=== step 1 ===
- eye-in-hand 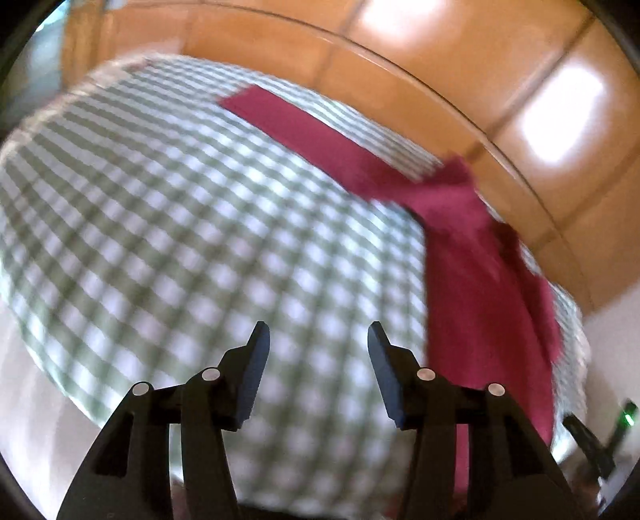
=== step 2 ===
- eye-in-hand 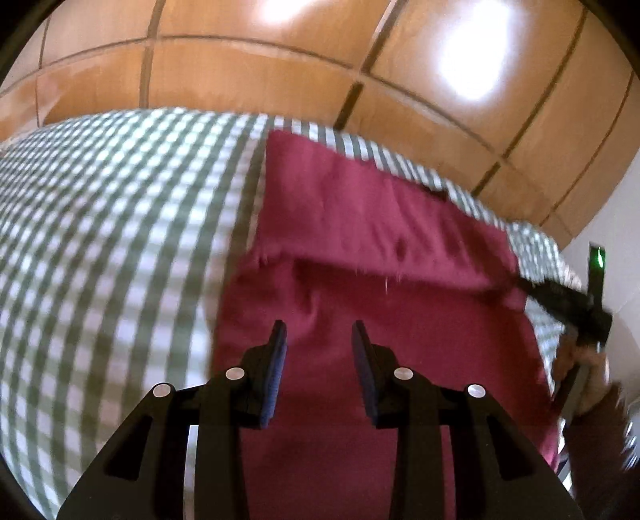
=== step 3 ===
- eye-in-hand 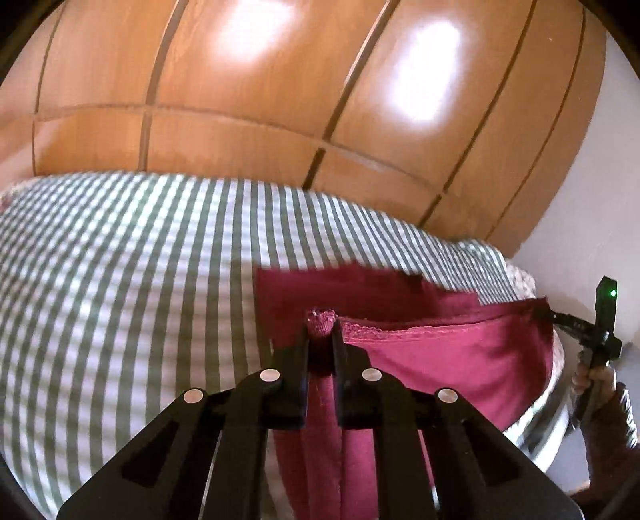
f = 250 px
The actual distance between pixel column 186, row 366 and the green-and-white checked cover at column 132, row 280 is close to 5.1 inches.
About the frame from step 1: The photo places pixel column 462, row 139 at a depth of 16.4 inches.
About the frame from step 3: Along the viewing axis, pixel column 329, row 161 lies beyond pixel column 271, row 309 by 9.0 inches.
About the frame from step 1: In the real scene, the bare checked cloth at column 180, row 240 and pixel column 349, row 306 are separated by 5.6 inches, point to point.
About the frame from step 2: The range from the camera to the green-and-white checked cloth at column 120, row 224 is 6.3 inches.
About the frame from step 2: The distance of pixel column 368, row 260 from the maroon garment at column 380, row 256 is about 0.6 inches.
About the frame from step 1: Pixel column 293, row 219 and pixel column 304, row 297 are 2.9 inches apart.
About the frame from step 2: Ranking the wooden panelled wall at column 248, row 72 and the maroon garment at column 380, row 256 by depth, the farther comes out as the wooden panelled wall.
